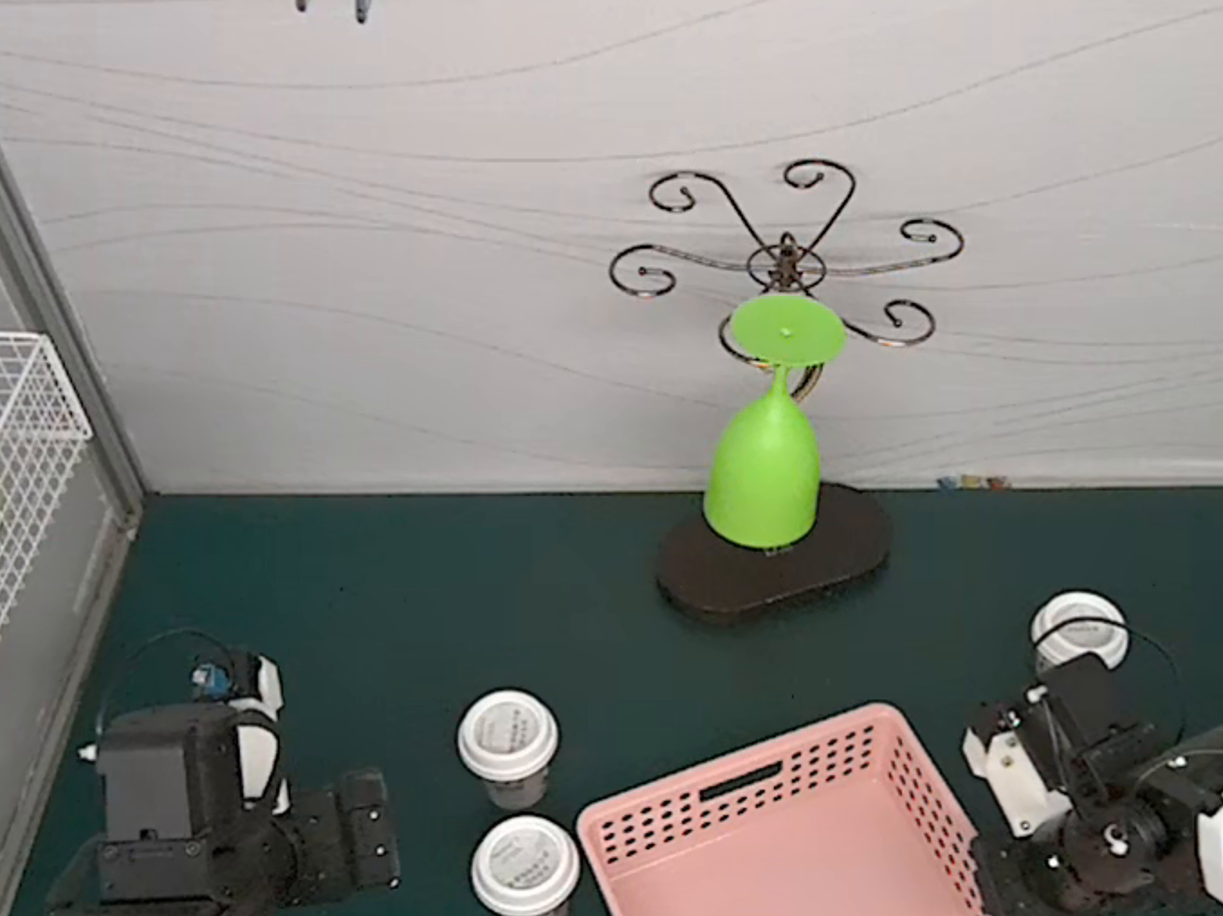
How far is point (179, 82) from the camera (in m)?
0.963
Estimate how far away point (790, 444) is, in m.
0.919
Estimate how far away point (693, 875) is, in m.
0.981
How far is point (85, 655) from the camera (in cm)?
115.8
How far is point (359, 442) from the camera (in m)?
1.228
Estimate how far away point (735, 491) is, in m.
0.935
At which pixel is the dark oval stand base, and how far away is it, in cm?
(702, 574), 117.0 cm
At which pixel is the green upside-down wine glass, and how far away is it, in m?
(762, 464), 0.924 m
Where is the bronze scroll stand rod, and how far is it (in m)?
(801, 276), 0.941 m
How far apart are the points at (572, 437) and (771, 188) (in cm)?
33.7
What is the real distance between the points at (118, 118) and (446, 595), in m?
0.449
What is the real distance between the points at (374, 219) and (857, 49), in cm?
40.0
